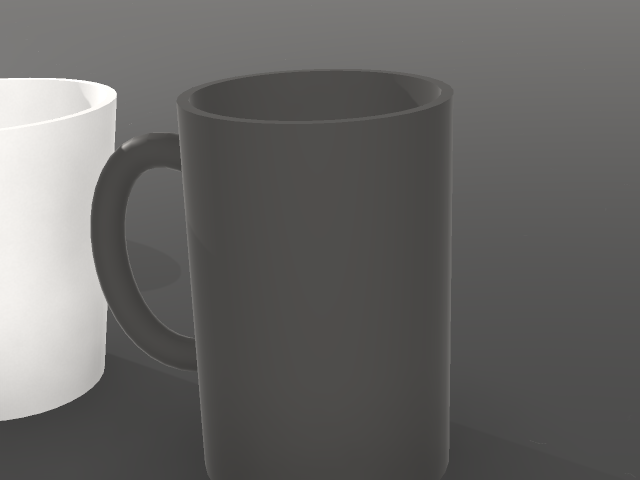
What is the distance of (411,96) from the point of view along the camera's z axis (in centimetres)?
27.6

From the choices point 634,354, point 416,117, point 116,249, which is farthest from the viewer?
point 634,354

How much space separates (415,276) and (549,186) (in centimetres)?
30.4

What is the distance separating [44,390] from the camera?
31.5 cm

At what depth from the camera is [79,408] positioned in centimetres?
32.0

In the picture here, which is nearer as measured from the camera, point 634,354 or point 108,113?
point 108,113

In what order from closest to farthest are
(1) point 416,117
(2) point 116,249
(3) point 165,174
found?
(1) point 416,117, (2) point 116,249, (3) point 165,174

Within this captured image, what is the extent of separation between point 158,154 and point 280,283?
0.197 feet

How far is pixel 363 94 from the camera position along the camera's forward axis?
28.6 centimetres

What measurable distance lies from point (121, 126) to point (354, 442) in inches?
19.14

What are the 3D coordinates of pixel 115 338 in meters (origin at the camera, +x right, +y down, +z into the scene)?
(-0.074, 0.036, 0.369)

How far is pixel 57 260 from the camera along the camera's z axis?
0.301 m

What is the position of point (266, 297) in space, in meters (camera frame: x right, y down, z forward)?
(-0.013, 0.014, 0.240)

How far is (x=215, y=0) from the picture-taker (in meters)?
1.448

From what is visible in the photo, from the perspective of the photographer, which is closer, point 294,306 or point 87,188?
point 294,306

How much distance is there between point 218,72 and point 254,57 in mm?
80

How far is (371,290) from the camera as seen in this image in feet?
0.786

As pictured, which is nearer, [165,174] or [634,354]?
[634,354]

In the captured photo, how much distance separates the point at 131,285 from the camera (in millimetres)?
298

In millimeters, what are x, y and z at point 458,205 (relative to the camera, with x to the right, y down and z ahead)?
(69, -17, 505)

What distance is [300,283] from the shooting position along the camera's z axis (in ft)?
0.778

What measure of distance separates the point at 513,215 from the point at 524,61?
43.7 cm
